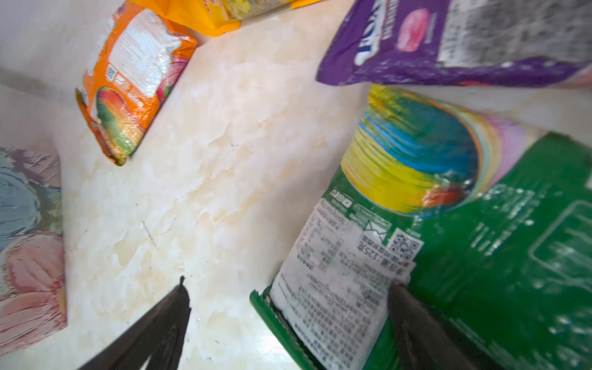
A horizontal scan of the image sees the green packet @ <453, 208> before the orange chip packet @ <145, 49>. At which edge, left or right, does the scan finish?
left
Slicing the image top to bottom at a point between the green packet @ <453, 208> and the orange chip packet @ <145, 49>, would the green packet @ <453, 208> be in the left or right half?
right
If the gripper closed right now aiming at the purple packet @ <516, 43>, on which side of the purple packet @ <516, 43>, from the camera's view, would the gripper close, right or left?
left
To move the purple packet @ <516, 43> toward the middle of the image, do I slide it left or right?
left
